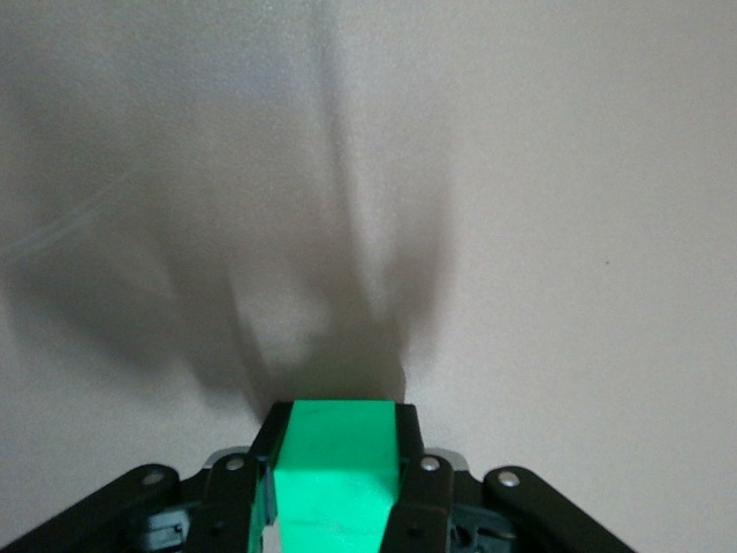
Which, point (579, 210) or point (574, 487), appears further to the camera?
point (574, 487)

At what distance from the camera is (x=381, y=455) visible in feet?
0.408

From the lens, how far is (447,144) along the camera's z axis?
5.49 inches

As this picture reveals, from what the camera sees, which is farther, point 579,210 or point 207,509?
point 579,210

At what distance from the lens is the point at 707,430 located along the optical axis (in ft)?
0.636

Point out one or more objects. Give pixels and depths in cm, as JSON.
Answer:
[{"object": "green cube", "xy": [336, 468], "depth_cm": 12.0}]

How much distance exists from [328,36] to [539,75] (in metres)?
0.065

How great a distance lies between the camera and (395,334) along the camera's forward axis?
157 mm

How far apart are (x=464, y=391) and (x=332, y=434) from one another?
0.059 m

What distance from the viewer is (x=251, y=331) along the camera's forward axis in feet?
0.489

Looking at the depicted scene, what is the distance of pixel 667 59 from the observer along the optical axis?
141 millimetres

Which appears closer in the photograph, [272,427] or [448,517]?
[448,517]

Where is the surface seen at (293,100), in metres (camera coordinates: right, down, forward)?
(-0.023, -0.052, 0.128)

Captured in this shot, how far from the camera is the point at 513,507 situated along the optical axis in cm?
10.0

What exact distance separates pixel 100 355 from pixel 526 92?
0.159 meters

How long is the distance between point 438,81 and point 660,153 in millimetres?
83

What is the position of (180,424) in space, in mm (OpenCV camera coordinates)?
(-67, 50, 155)

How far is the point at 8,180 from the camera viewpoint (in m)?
0.121
